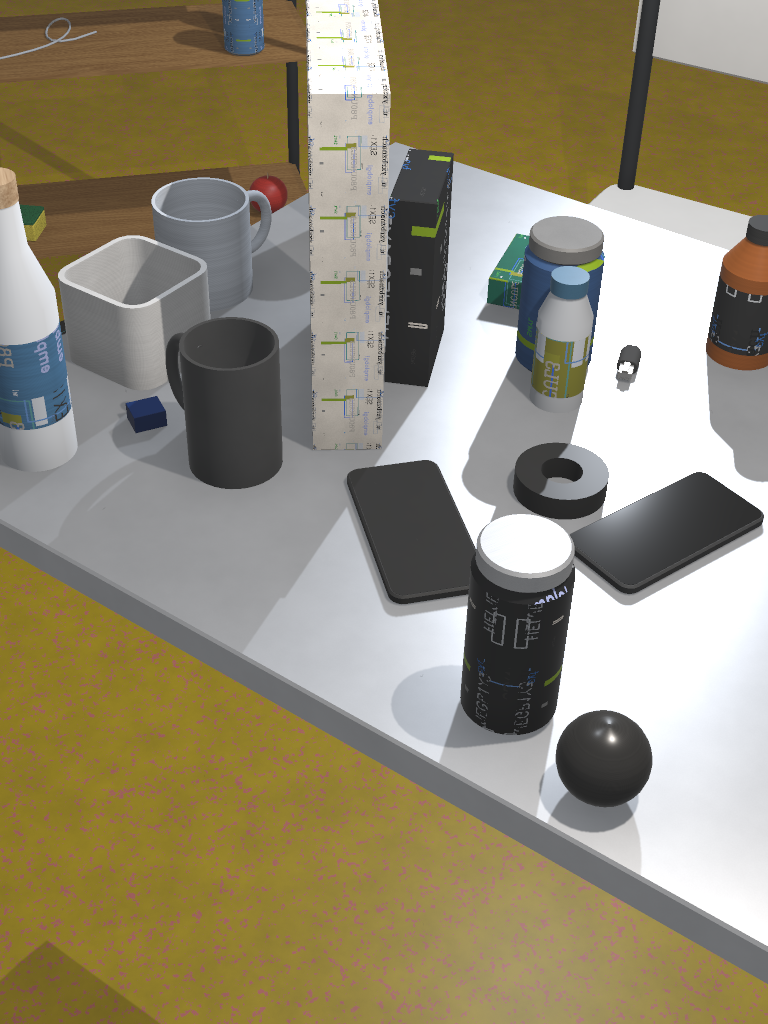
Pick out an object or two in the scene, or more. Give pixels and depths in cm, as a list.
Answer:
- ball [603, 758]: 79.5 cm
- jar [517, 623]: 80.5 cm

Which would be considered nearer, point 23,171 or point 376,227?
point 376,227

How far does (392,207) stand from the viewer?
1.073 m

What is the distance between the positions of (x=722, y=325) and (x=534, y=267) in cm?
18.3

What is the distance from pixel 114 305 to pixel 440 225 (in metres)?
0.269

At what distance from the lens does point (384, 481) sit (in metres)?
1.057

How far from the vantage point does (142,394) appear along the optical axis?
1.155 meters

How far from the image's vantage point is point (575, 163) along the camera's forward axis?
346.2 centimetres

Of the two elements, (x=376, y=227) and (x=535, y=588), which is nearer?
(x=535, y=588)

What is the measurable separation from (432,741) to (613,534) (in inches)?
9.36

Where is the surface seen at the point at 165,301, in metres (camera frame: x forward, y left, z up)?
(1.128, 0.178, 0.171)

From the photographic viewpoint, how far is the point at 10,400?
103.0 cm

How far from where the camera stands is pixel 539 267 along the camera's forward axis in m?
1.123

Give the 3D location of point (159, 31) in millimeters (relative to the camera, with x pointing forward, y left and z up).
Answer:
(2370, 383, 820)

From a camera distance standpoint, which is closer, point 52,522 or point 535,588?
point 535,588

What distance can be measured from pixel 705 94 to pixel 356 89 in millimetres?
3154

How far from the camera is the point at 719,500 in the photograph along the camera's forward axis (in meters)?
1.048

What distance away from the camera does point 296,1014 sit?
1.649m
